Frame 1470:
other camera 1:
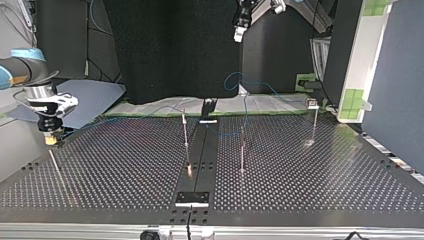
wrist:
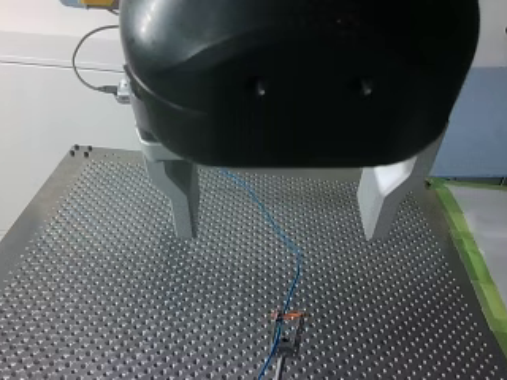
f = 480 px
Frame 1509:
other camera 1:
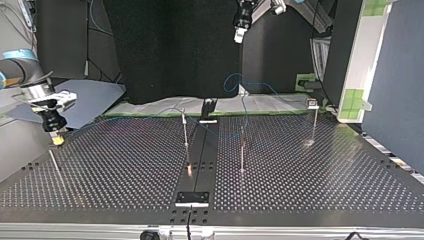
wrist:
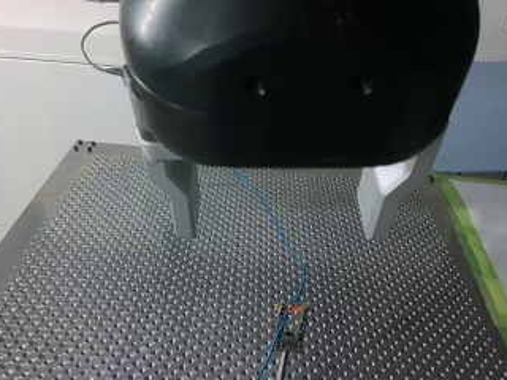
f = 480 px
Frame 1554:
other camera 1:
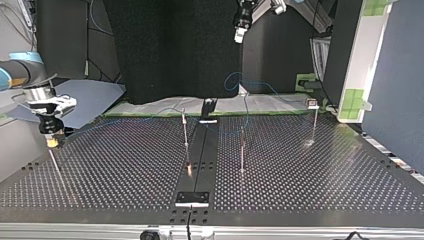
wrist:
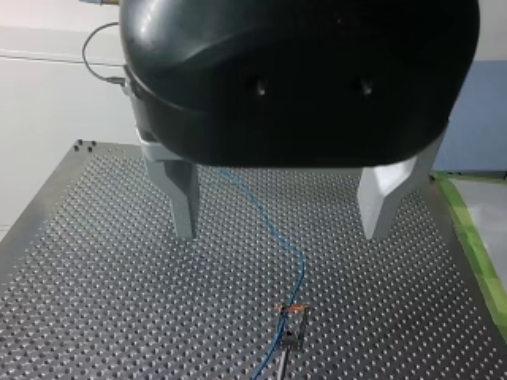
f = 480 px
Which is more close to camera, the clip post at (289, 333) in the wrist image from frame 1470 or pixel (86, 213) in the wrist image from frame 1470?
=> The clip post at (289, 333) in the wrist image from frame 1470
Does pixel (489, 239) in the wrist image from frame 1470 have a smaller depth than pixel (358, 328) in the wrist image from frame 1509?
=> No
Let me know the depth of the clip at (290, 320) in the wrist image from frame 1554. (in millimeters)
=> About 502 mm
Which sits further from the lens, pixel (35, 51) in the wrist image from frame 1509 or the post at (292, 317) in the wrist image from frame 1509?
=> Pixel (35, 51) in the wrist image from frame 1509
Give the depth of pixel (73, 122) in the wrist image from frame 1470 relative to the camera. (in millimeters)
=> About 1581 mm
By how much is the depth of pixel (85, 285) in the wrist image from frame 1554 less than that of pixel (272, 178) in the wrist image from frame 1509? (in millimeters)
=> 322 mm
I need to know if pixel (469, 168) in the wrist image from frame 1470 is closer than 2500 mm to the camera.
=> Yes
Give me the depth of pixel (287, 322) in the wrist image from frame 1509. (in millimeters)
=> About 502 mm
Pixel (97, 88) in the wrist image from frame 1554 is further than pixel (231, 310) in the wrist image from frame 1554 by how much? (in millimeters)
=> About 823 mm
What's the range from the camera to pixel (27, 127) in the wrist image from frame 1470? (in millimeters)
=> About 1591 mm
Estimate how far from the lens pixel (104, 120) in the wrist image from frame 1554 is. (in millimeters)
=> About 1587 mm
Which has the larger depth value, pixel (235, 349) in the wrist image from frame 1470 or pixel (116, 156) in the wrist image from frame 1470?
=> Pixel (116, 156) in the wrist image from frame 1470
